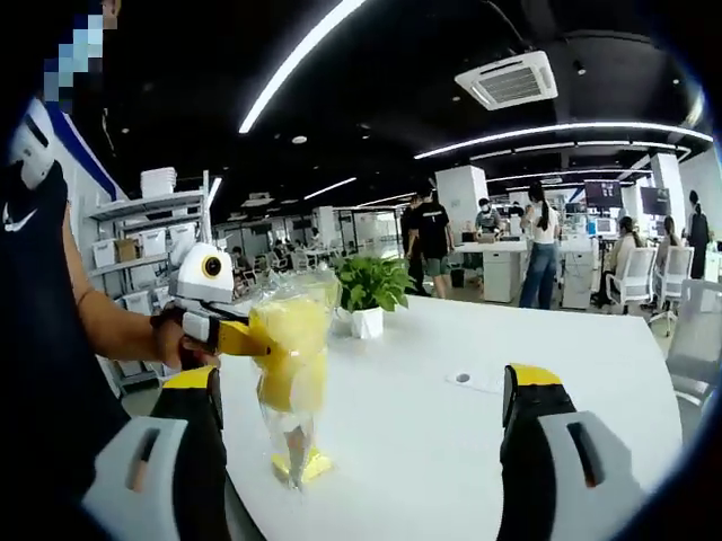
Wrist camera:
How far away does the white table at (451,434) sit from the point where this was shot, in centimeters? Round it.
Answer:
Around 37 cm.
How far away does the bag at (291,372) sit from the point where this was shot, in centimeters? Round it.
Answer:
Around 14 cm.
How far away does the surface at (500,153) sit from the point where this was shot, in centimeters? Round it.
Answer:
Around 383 cm.
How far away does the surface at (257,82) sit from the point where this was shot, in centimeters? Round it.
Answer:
Around 171 cm.
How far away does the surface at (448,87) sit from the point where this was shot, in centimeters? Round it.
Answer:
Around 199 cm.
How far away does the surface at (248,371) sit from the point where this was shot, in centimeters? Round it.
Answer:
Around 70 cm.
